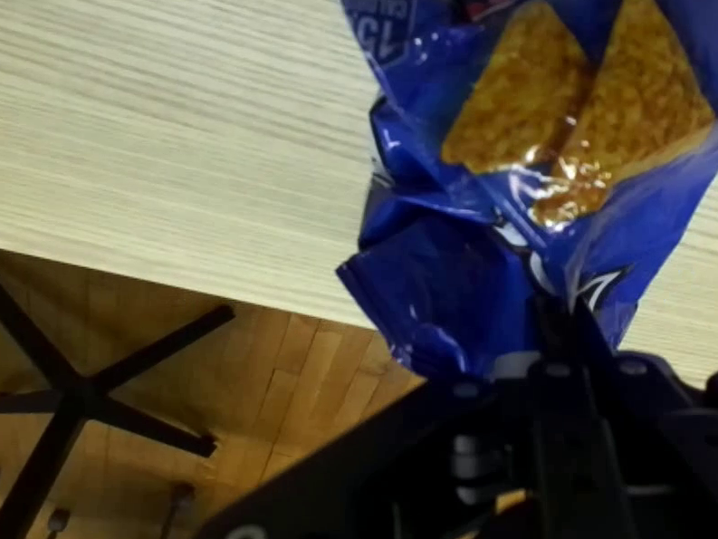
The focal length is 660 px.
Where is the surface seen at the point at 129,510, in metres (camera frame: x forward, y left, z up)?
(2.099, 0.685, -0.730)

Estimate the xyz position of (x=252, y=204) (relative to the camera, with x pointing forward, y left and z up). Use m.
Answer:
(0.296, 0.046, 0.028)

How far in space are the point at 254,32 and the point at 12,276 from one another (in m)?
1.378

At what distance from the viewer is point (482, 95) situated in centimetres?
13.1

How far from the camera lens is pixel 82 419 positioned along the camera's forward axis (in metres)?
1.456

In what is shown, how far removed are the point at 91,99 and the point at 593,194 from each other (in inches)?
8.48

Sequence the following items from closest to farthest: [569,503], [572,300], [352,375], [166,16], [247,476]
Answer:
[569,503] < [572,300] < [166,16] < [352,375] < [247,476]

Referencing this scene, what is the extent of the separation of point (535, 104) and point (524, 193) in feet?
0.058

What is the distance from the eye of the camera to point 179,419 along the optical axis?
1.741 meters

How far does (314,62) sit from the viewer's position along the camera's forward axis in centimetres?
24.7

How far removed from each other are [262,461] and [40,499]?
61.4cm

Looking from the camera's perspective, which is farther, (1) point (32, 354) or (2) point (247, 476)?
(2) point (247, 476)

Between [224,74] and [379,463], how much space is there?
19.4 cm

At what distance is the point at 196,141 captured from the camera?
0.279 meters

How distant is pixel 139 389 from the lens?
65.85 inches

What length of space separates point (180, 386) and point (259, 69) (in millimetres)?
1488

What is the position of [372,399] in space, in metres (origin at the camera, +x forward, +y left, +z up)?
(1.596, -0.035, -0.314)

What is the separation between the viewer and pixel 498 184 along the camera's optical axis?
5.16 inches

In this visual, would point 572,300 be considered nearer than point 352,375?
Yes

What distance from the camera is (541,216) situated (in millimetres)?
131

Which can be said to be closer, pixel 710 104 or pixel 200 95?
pixel 710 104

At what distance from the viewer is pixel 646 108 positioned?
0.403ft

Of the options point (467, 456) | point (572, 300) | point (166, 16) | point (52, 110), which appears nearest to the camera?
point (467, 456)
